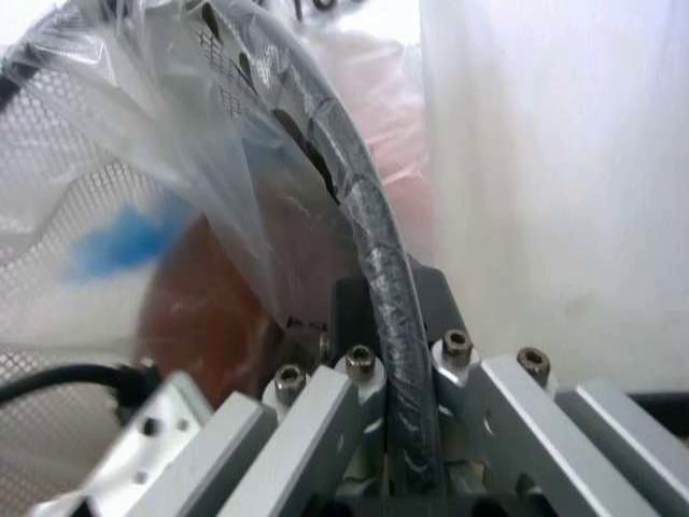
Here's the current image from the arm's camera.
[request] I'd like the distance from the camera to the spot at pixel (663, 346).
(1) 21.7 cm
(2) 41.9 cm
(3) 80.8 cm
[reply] (2) 41.9 cm
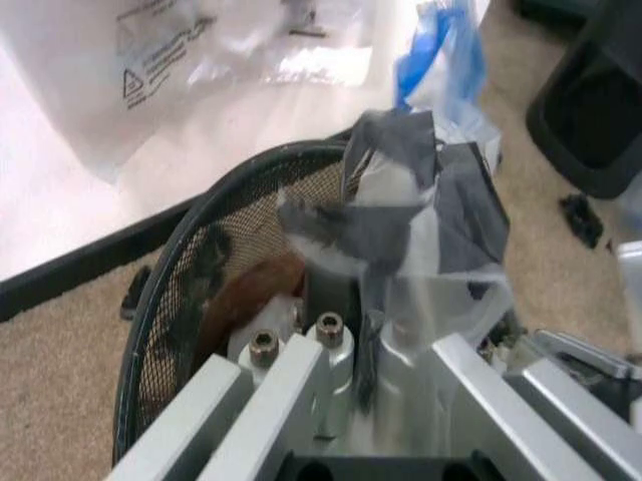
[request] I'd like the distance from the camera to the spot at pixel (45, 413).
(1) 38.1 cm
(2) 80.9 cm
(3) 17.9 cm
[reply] (1) 38.1 cm
